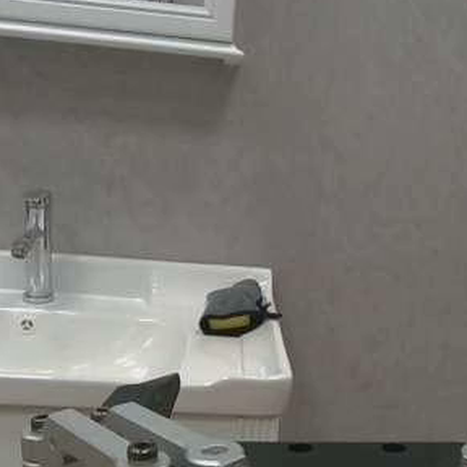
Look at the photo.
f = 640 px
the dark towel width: 105 mm.
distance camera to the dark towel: 939 mm.
